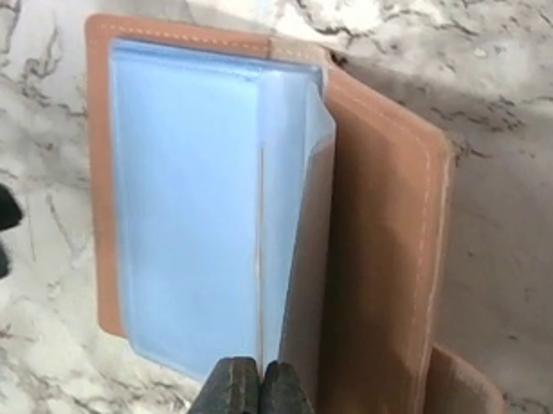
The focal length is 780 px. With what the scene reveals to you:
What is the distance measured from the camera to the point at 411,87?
0.185 meters

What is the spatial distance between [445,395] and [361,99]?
0.069 metres

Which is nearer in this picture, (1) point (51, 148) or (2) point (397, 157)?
(2) point (397, 157)

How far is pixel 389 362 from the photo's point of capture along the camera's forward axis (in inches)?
6.58

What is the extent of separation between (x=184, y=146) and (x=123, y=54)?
3.3 cm

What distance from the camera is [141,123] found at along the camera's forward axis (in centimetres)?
22.2

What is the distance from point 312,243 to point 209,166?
46 mm

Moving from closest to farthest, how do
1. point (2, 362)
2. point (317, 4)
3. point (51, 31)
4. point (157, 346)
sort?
point (317, 4) < point (157, 346) < point (51, 31) < point (2, 362)

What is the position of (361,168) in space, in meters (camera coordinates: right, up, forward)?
(0.019, 0.008, 0.174)

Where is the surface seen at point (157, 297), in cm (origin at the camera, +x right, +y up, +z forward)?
(-3.5, -2.8, 23.4)

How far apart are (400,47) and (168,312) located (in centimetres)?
10.3

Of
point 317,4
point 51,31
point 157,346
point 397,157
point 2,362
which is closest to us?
point 397,157

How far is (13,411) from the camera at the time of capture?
370 mm

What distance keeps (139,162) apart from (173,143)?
16mm

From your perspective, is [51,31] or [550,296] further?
[51,31]

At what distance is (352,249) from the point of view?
0.177 metres

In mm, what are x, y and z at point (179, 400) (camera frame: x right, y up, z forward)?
(-35, -69, 275)

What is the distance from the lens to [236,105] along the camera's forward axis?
0.651 feet

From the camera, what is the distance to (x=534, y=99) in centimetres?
16.5

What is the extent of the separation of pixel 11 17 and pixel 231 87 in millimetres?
134

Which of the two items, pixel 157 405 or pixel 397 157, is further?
pixel 157 405

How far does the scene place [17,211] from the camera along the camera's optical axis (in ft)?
0.776

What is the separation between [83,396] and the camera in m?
0.320
